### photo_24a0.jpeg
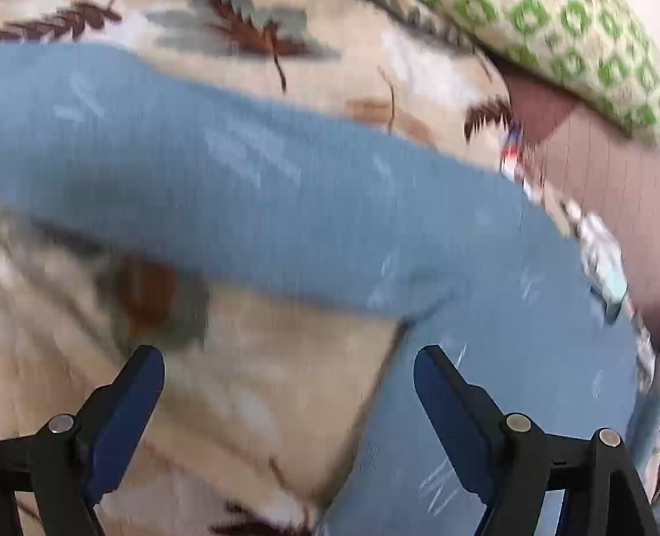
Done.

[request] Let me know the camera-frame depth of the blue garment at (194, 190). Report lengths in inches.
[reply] About 6.6 inches
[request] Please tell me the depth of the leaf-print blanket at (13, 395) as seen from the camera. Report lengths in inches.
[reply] About 4.1 inches
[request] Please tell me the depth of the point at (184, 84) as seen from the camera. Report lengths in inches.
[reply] About 6.9 inches
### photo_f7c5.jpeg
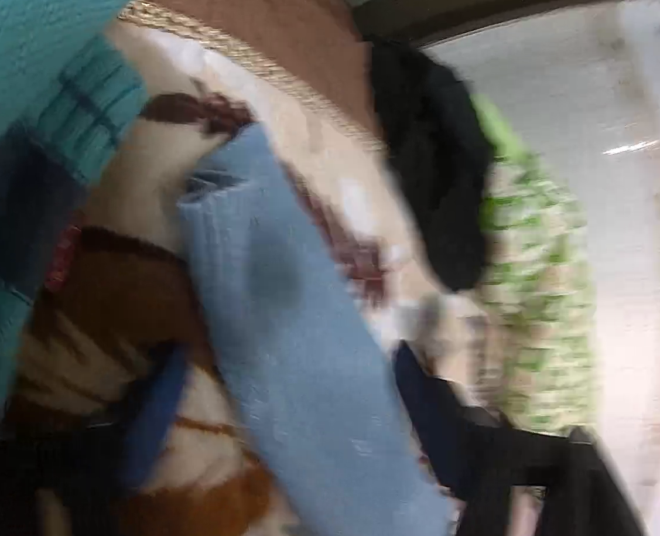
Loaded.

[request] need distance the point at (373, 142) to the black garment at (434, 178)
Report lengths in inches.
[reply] About 3.3 inches
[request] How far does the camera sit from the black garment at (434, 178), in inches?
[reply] About 13.9 inches
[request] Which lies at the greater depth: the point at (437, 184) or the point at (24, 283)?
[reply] The point at (437, 184)
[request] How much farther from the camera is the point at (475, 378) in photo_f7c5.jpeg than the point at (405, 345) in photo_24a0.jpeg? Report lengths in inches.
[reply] 12.7 inches
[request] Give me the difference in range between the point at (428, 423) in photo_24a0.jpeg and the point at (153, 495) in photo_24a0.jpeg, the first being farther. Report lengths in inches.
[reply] About 3.0 inches
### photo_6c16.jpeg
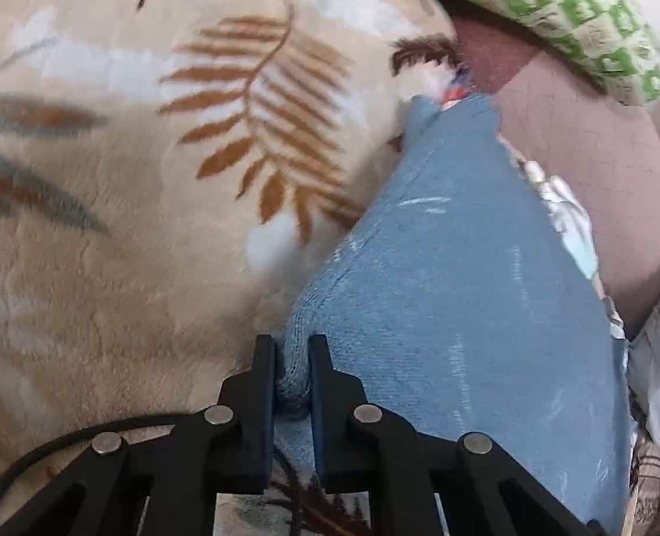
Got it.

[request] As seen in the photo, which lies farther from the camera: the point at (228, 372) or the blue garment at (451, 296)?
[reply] The blue garment at (451, 296)
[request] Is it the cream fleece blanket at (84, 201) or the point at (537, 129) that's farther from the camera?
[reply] The point at (537, 129)
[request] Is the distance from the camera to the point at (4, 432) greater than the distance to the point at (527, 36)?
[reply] No
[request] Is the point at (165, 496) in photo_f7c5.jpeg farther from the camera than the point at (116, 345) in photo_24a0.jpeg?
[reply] No
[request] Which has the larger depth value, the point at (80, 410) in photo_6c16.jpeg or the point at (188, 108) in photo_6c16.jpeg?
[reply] The point at (188, 108) in photo_6c16.jpeg
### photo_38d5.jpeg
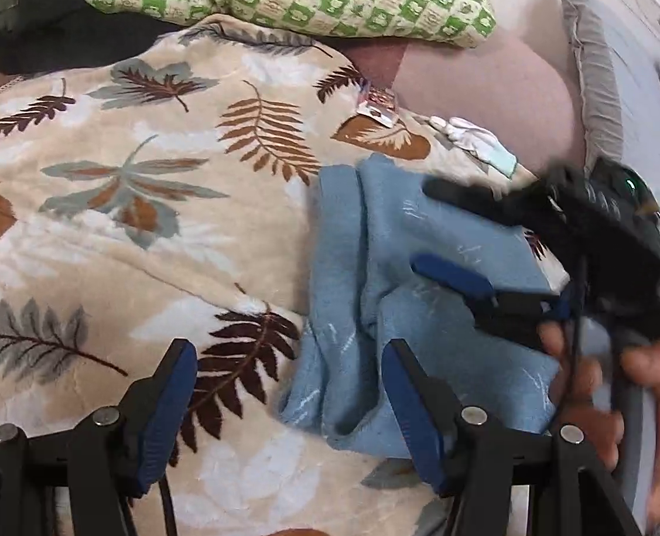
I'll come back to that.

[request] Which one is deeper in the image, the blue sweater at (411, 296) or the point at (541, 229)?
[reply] The blue sweater at (411, 296)
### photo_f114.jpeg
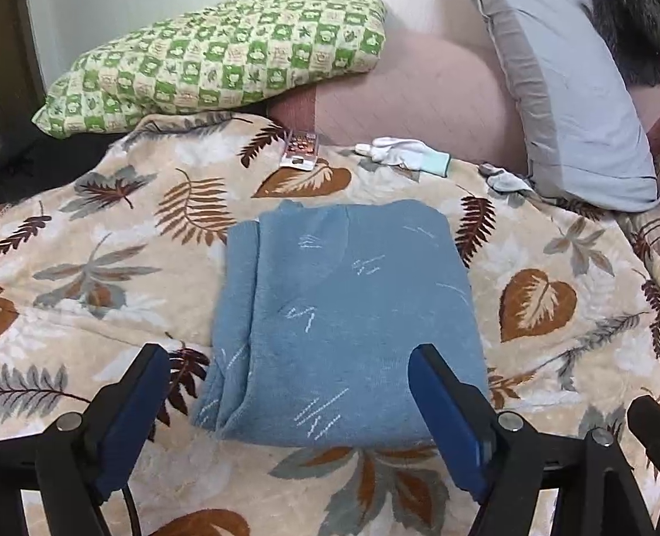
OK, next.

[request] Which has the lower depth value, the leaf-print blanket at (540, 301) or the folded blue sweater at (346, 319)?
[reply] The folded blue sweater
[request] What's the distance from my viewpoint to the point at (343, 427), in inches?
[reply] About 10.6 inches
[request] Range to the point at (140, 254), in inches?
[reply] About 16.4 inches
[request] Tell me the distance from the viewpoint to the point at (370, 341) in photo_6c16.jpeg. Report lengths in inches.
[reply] About 5.8 inches
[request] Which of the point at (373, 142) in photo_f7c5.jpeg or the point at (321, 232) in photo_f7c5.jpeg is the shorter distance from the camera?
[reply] The point at (321, 232) in photo_f7c5.jpeg
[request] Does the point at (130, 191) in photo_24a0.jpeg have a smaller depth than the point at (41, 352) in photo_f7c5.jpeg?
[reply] No
